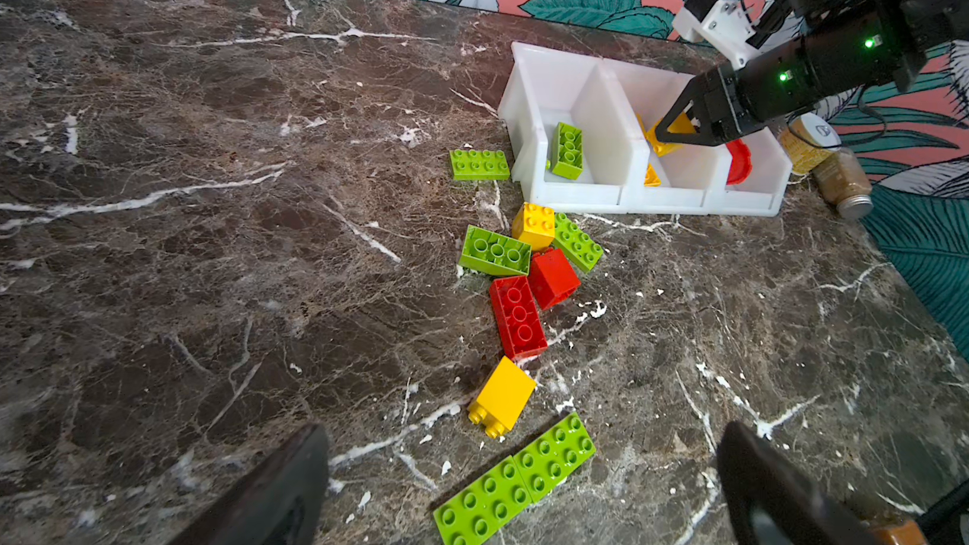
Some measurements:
find the forward offset of the green brick at (x=485, y=506) from the fingertips along the gripper's pointing direction
(in m)

0.100 m.

Does the hand have to go higher or lower in its camera image to point at the green brick at (x=485, y=506)?

Down.

How far forward must the end effector still travel before its fingertips draw level with the yellow lego at (x=496, y=407) in m?

0.139 m.

The gripper must shift which way to line up with the green brick at (x=485, y=506), left or right?

Left.

